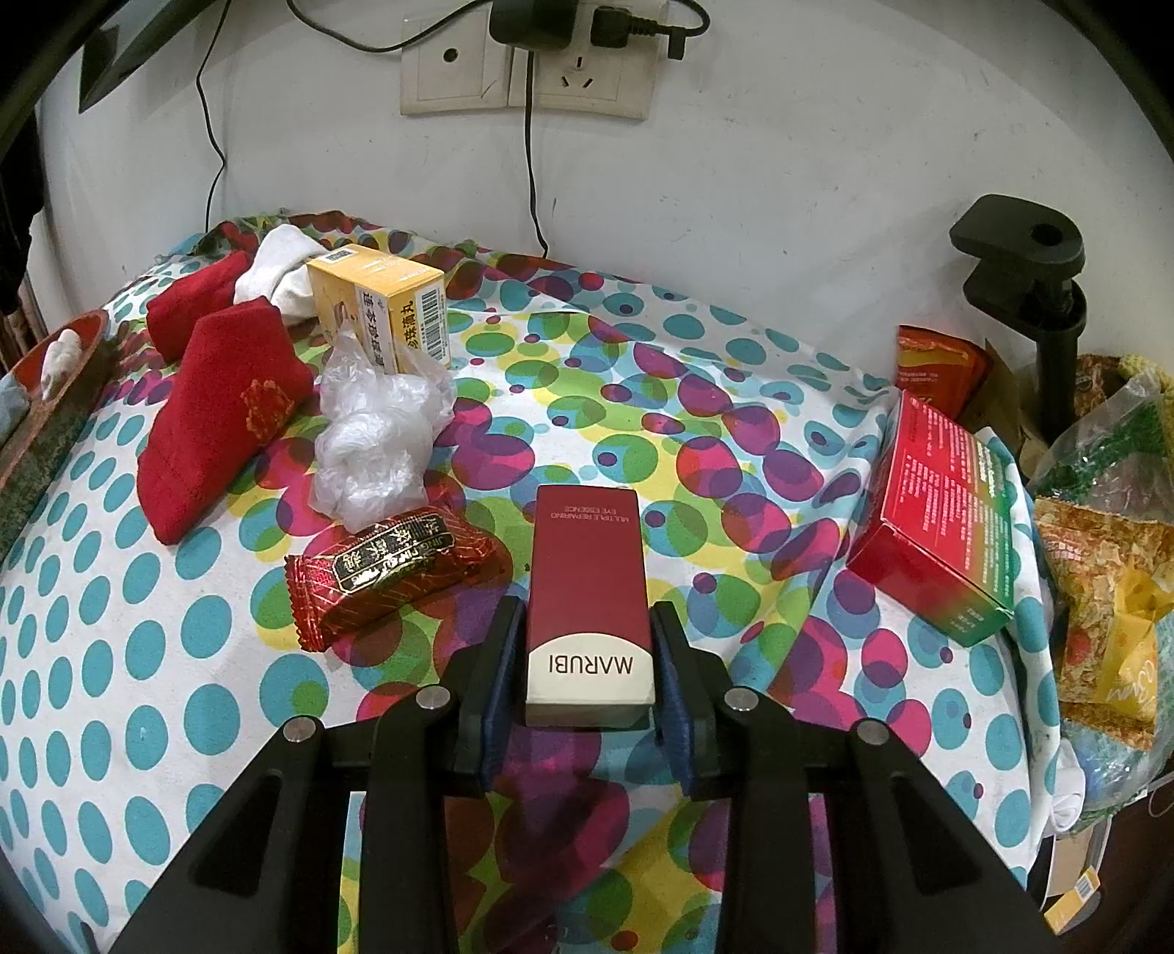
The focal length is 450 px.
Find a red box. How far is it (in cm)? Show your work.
Pixel: (588, 637)
Opposite edges: (529, 605), (647, 607)
Size in pixels = √((647 - 529)² + (607 - 605)²) = 118 px
Real size ≈ 2.7 cm
Distance from the camera = focal length × real size / size in pixels = 450 × 2.7 / 118 = 10.3 cm
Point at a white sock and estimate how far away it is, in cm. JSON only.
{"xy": [287, 246], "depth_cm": 19.7}
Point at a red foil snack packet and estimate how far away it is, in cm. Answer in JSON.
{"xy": [413, 555], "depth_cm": 11.8}
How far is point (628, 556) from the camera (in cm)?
11.1
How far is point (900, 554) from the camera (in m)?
0.130
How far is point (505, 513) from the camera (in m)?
0.151
